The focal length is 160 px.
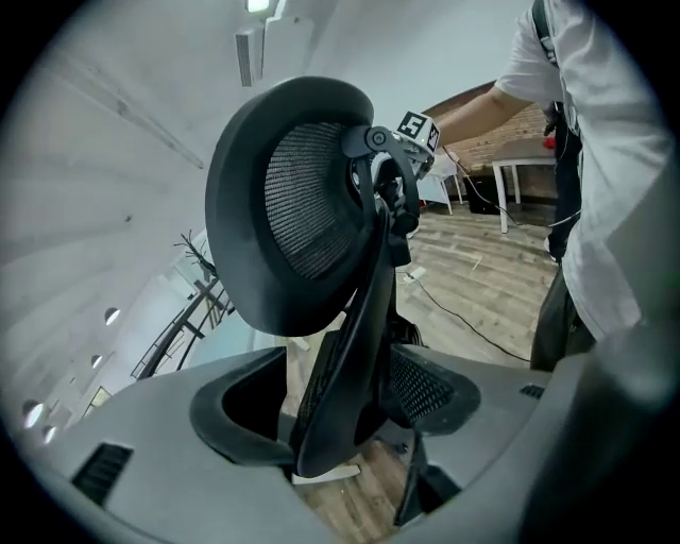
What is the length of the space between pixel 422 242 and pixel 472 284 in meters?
1.104

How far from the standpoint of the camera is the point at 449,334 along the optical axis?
1.055m

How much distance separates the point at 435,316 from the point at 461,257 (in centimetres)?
82.4

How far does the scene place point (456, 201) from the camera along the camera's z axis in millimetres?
2531

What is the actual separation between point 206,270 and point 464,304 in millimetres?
3037

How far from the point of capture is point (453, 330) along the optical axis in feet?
3.477

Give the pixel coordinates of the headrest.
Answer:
(288, 201)

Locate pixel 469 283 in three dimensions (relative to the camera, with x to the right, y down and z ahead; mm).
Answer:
(1207, 126, 1290)

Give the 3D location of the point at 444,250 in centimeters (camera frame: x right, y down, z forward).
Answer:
(130.4, -25.0, 182.9)

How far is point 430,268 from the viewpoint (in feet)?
5.701

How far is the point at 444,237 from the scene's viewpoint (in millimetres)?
2017

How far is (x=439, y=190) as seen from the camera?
6.548 feet

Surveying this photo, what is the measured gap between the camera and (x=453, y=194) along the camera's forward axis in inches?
97.20

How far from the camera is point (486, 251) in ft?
4.631
